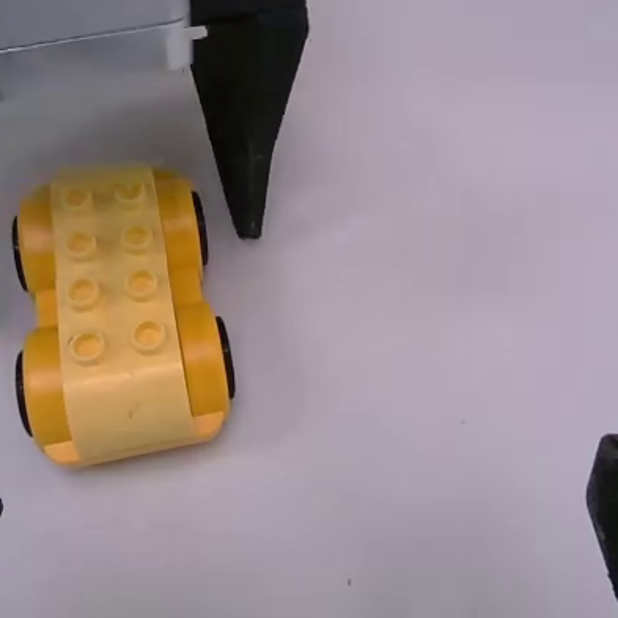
Query: how far left-right is the studded yellow block relative to the hand
Result: Just about 4.4 cm to the left.
Query: how far forward along the approach axis is the studded yellow block relative to the finger tips
Result: Roughly 6.4 cm.
